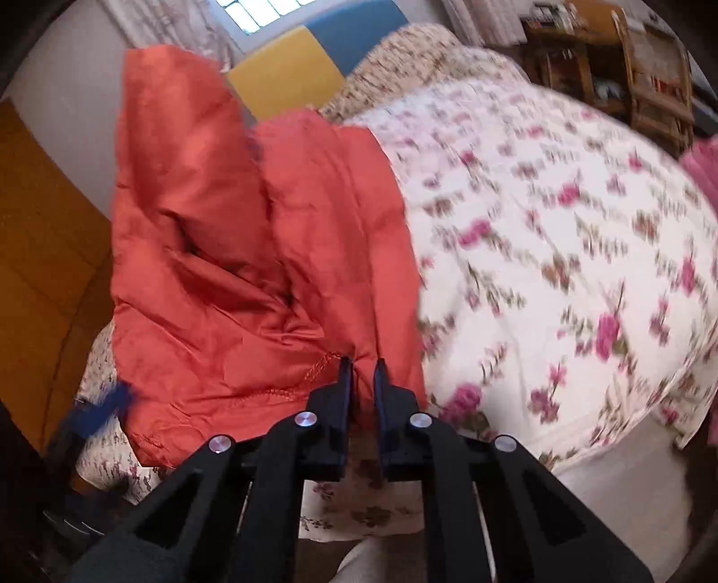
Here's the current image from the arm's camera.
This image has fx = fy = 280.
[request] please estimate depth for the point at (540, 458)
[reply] 4.1 inches
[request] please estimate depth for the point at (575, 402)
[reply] 4.3 inches
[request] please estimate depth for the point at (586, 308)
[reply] 5.1 inches
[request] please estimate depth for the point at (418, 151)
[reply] 12.5 inches
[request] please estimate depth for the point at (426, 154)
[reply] 12.0 inches
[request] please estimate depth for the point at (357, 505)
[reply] 5.2 inches
